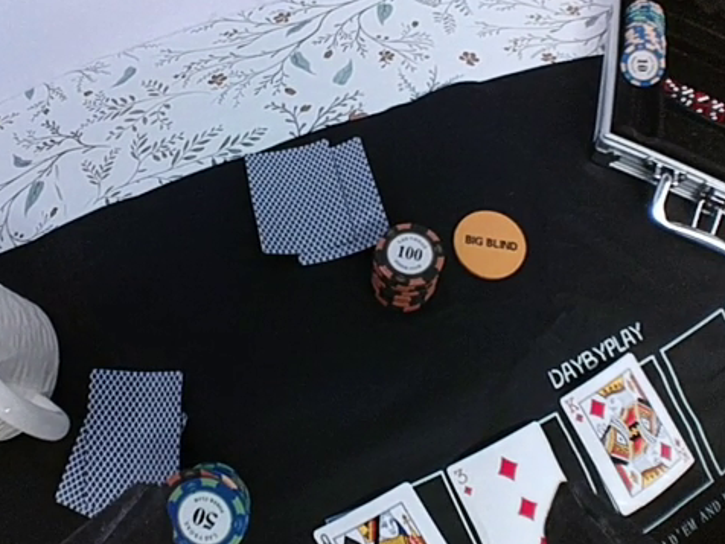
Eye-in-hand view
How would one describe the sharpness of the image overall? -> Somewhat soft, with limited fine detail
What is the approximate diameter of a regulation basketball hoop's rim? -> About 46 centimetres (18 inches)
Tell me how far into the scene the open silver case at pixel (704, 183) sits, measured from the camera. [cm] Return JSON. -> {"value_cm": 32.0}
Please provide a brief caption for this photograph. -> A poker game laid out on a black surface
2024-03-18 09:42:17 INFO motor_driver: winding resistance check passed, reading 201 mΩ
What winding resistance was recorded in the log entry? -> The recorded winding resistance was 201 mΩ.
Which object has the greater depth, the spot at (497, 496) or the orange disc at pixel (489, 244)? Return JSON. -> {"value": "orange disc at pixel (489, 244)"}
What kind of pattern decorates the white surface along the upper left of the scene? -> Leafy branches and small flowers
